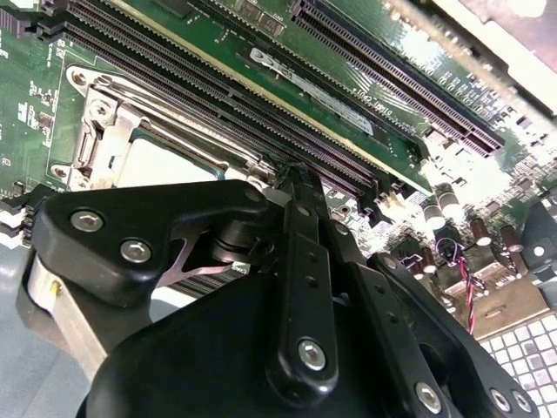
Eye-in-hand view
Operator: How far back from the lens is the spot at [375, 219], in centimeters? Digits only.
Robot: 14.7
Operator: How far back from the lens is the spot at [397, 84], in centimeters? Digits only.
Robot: 11.4
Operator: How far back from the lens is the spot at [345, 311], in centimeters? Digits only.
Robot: 9.0
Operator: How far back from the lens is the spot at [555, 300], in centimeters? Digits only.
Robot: 14.6
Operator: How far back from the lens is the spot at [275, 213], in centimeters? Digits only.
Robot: 12.0
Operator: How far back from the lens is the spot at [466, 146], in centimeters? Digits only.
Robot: 13.9
